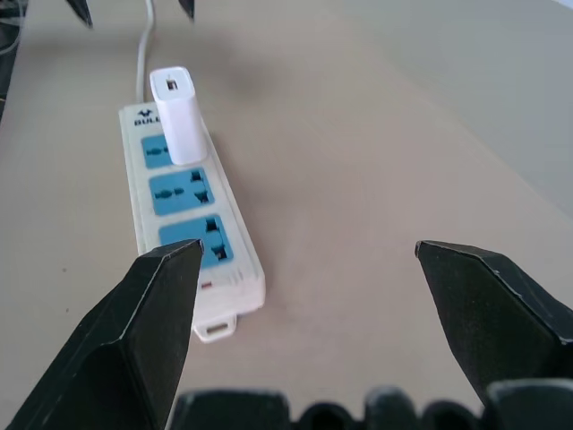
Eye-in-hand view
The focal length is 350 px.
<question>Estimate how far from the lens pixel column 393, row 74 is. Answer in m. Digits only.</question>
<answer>0.406</answer>
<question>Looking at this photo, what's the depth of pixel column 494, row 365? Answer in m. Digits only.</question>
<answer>0.070</answer>
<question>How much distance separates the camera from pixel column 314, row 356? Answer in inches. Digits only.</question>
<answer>7.5</answer>
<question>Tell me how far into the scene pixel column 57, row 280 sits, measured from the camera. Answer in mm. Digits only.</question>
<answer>209</answer>
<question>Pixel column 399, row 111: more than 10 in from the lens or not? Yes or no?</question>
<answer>Yes.</answer>
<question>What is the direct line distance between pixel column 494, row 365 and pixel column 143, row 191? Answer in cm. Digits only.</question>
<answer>19.4</answer>
